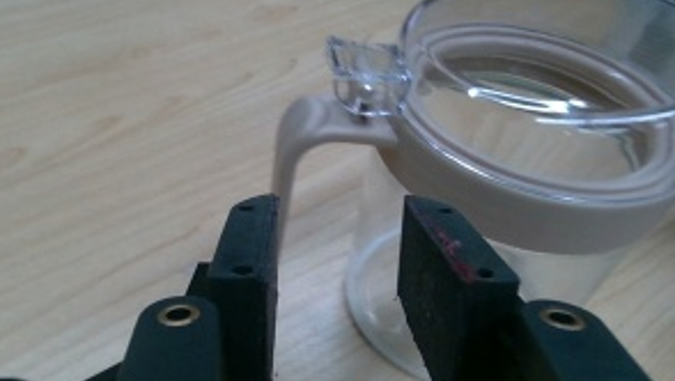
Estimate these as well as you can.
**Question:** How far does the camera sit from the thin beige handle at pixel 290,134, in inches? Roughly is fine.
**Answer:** 5 inches.

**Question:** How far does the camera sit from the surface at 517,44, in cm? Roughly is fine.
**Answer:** 15 centimetres.

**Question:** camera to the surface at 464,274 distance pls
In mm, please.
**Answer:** 75 millimetres.

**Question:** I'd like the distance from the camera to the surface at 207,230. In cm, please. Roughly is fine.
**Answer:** 21 centimetres.

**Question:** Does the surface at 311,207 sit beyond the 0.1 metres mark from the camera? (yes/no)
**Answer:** Yes.

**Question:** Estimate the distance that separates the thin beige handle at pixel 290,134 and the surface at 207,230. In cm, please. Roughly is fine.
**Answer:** 10 centimetres.

